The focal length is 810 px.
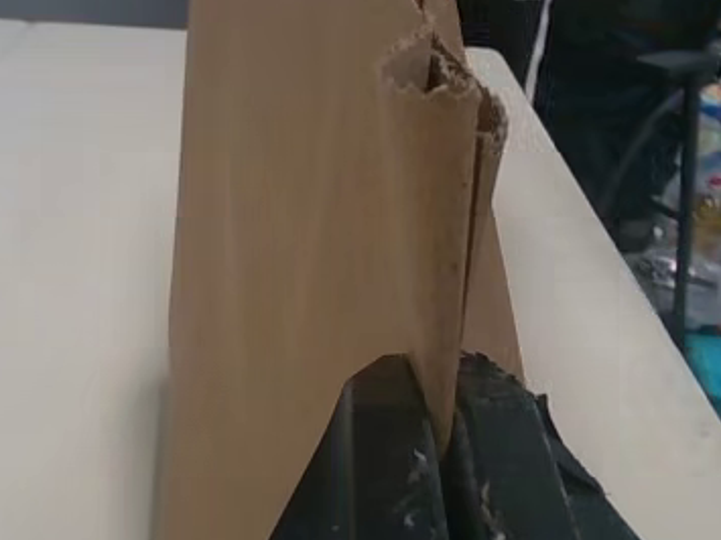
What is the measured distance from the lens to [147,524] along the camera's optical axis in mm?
232

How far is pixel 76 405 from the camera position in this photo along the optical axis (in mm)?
271

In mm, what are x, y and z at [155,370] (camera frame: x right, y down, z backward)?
(-74, 37, -290)

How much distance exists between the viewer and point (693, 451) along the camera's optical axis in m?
0.285

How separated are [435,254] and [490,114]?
0.047 ft

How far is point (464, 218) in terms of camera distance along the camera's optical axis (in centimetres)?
7.2

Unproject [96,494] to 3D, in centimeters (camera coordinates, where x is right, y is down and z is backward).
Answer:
(-8.0, 6.8, -23.9)

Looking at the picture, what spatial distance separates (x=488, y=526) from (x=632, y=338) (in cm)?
30.1

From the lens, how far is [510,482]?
0.215 ft

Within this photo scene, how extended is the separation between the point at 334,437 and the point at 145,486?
19.2 cm

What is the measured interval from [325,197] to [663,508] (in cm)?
20.3

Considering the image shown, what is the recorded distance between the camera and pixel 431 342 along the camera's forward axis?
76 millimetres

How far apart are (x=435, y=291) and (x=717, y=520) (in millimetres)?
228

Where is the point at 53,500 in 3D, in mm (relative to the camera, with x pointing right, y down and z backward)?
(-92, 69, -236)

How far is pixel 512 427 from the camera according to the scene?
0.232 feet

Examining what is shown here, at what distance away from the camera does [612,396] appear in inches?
12.06

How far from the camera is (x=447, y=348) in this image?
2.94 inches
